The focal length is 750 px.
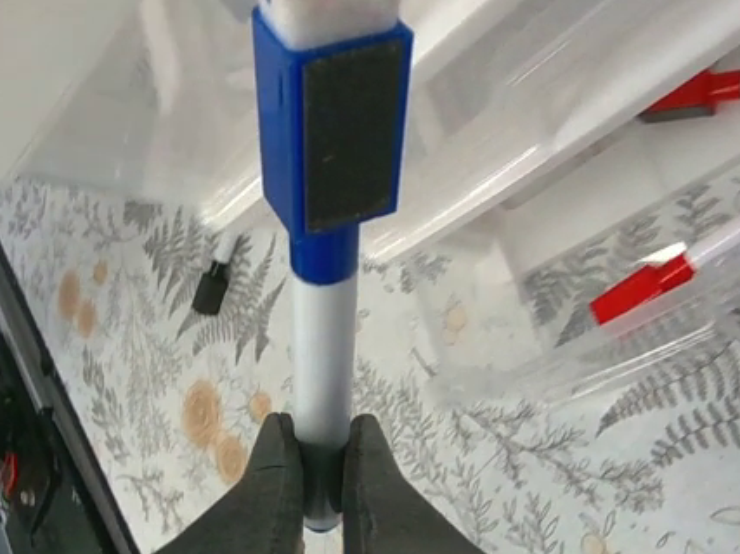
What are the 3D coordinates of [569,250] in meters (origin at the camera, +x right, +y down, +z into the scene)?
(0.073, -0.009, 0.284)

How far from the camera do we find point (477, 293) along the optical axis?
31.3cm

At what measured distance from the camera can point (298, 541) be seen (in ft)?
0.27

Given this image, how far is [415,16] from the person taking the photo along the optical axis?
0.16 metres

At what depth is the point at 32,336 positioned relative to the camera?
64.1 centimetres

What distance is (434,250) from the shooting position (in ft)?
1.09

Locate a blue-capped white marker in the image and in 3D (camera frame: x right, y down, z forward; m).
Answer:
(330,172), at (-0.004, -0.011, 0.082)

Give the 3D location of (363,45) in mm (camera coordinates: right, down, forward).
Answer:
(-1, -22, 73)

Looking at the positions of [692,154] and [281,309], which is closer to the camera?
[692,154]

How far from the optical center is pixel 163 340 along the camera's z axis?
0.48 m

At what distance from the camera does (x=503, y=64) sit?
7.86 inches

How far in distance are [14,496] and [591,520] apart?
52.0cm

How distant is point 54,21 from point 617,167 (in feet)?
0.67

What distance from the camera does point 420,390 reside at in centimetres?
32.7

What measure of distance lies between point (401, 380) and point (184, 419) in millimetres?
179

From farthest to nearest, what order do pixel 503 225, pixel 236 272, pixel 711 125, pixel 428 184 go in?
1. pixel 236 272
2. pixel 503 225
3. pixel 711 125
4. pixel 428 184

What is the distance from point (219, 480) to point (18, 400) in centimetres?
28.9

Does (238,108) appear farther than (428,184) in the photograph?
No
